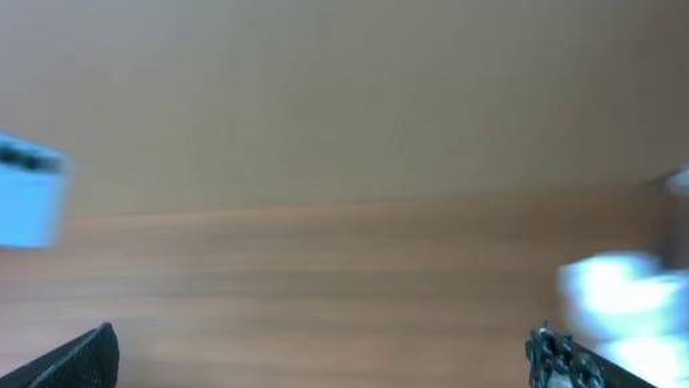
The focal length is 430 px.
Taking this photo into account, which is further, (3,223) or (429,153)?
(429,153)

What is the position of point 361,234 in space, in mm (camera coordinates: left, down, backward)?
(-22, 53, -563)

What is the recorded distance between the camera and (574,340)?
34.0cm

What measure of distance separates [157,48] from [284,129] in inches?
8.88

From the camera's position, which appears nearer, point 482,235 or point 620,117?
point 482,235

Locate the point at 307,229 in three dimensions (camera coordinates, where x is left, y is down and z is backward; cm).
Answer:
(5.3, 4.9, -60.5)

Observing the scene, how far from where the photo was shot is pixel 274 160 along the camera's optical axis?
674 millimetres

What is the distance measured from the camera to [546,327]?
359 millimetres

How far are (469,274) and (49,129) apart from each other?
0.731 m

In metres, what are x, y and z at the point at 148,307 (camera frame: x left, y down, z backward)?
(0.232, 0.134, -0.497)

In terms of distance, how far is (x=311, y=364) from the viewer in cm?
36.7

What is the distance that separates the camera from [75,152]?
740 millimetres

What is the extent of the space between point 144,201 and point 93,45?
26.8cm

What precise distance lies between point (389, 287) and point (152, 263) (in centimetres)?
35.2

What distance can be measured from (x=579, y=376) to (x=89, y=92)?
78.5 centimetres

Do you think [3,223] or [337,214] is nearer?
[3,223]

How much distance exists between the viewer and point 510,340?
35.2cm

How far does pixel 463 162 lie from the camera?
24.48 inches

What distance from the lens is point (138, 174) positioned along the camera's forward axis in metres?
0.736

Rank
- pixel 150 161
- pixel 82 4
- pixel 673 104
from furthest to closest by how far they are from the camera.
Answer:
pixel 150 161, pixel 82 4, pixel 673 104

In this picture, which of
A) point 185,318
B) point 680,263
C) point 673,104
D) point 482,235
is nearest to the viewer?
point 680,263

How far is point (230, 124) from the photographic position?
26.07 inches

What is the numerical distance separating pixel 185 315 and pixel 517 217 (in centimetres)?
40.3
